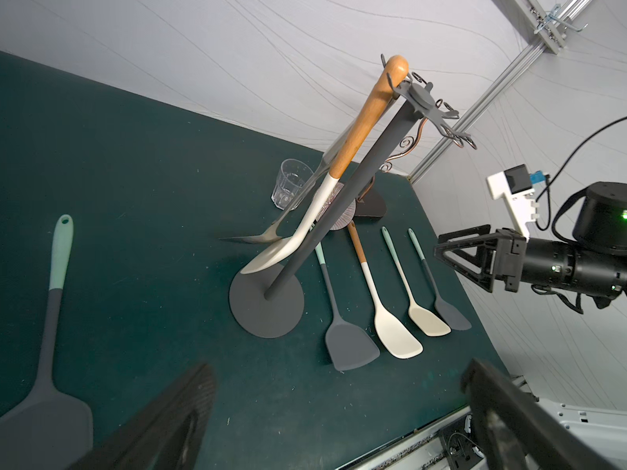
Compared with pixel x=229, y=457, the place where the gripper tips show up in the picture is higher.
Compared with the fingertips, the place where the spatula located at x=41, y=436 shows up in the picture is lower.
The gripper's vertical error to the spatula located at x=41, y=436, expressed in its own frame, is 8.5 inches down.
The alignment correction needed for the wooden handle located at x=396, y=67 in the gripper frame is 1.7 inches to the right and 3.9 inches up.
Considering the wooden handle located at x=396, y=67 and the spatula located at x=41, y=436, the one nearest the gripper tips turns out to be the wooden handle.
